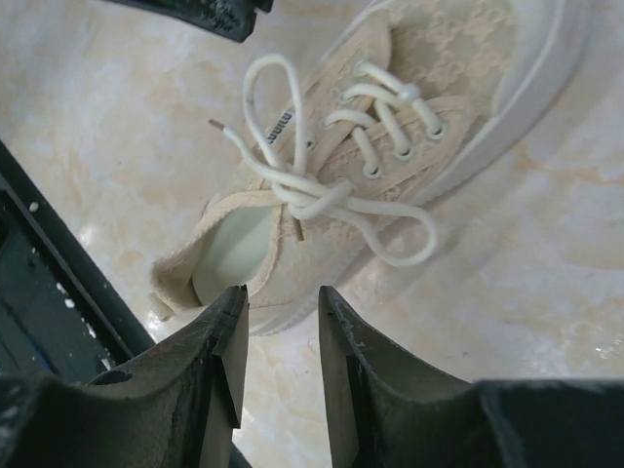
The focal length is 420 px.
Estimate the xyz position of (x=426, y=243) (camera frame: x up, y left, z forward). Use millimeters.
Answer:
(-5, -63, 236)

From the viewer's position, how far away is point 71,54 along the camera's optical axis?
343mm

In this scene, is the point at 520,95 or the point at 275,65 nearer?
the point at 520,95

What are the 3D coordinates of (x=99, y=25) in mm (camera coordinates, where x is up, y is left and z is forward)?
(168, 171, 330)

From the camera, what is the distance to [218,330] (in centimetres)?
10.0

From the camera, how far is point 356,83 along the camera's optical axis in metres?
0.195

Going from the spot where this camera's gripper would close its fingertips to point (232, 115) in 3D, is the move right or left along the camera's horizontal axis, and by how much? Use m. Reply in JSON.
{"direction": "left", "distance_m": 0.043}

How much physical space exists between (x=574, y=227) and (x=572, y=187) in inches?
0.77

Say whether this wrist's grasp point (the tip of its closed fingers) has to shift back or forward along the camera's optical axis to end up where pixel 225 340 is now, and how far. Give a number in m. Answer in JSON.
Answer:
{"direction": "back", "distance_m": 0.051}

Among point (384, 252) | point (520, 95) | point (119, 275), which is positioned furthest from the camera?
point (119, 275)

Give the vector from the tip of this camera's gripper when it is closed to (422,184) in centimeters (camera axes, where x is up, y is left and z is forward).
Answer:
(4.4, -6.1, 4.4)

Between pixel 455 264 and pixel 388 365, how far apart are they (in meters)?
0.163

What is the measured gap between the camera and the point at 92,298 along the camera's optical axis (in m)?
0.345

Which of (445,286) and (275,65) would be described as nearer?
(445,286)

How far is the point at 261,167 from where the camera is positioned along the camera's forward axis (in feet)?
0.596

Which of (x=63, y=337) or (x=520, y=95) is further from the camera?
(x=63, y=337)

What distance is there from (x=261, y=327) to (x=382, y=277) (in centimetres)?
7.5

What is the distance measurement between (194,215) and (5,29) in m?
0.280

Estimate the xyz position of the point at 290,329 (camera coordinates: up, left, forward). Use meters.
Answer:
(-0.061, 0.014, 0.270)

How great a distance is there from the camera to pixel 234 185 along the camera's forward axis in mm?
207

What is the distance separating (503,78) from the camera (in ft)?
0.587

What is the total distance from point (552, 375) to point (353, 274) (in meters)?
0.113

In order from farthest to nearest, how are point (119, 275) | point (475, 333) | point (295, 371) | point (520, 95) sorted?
point (119, 275)
point (295, 371)
point (475, 333)
point (520, 95)

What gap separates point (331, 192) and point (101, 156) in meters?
0.241

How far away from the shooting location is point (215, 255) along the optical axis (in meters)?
0.236

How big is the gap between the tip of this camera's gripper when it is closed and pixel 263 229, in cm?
8.4

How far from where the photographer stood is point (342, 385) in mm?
85
